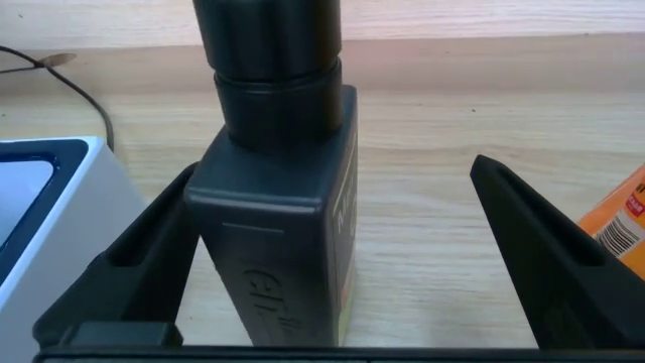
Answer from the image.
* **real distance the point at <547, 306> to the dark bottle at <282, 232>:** 6.8 cm.
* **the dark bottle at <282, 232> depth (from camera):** 7.3 cm.
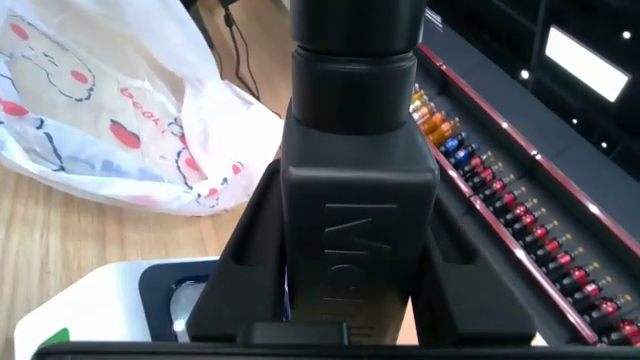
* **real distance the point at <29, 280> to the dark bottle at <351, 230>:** 14.9 cm.
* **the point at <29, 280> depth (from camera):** 14.0 cm.
